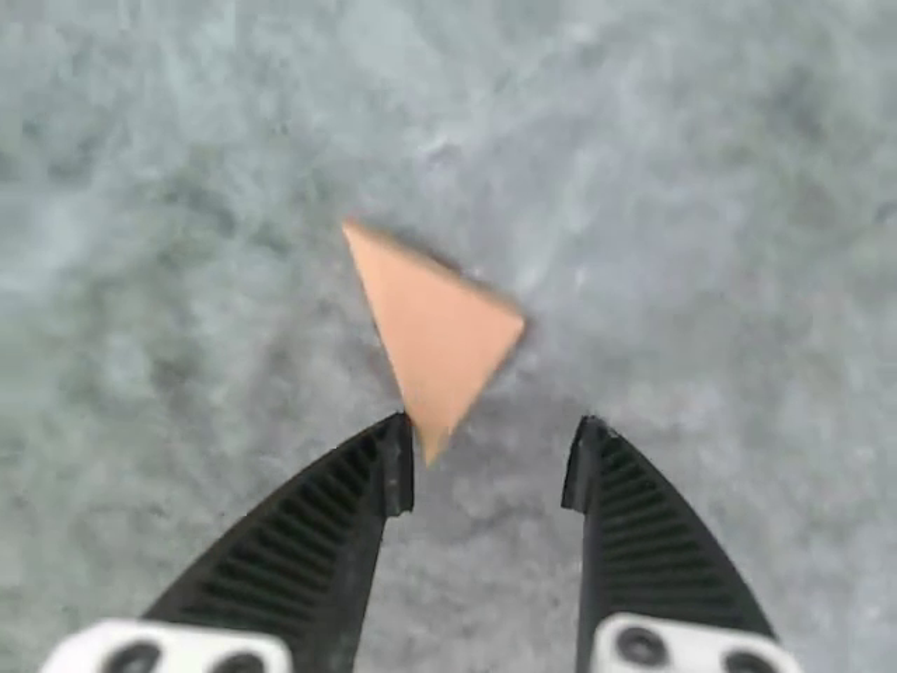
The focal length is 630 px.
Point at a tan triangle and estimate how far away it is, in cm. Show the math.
Position in the image: (436, 328)
Opposite edges: (383, 344), (510, 299)
Span in pixels = sqrt((510 - 383)^2 + (344 - 299)^2) = 135 px
True span ≈ 2.6 cm
Distance from the camera = focal length * true span / span in pixels = 630 * 2.6 / 135 = 12.1 cm
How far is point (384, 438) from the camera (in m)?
0.123
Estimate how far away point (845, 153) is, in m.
0.119
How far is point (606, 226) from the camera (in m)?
0.118
